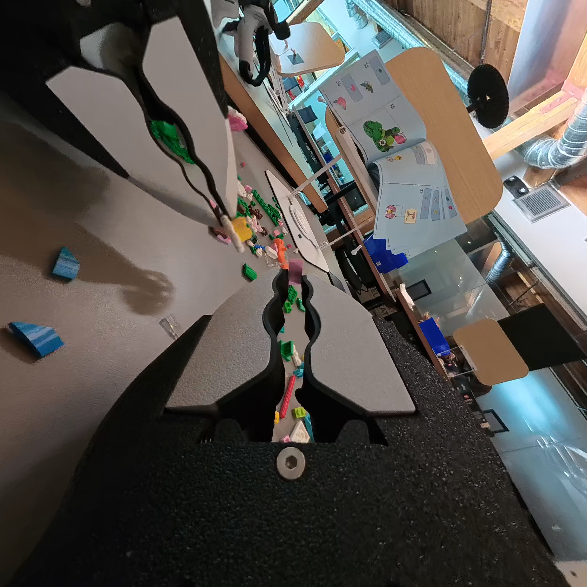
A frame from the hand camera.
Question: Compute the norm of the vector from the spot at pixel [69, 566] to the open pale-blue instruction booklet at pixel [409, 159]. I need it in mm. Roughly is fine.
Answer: 538mm

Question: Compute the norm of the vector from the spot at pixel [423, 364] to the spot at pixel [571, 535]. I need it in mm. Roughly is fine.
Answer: 4418mm

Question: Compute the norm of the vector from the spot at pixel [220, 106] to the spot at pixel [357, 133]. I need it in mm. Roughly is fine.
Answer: 416mm

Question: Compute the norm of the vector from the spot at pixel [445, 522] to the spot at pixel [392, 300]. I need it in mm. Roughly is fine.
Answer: 1947mm

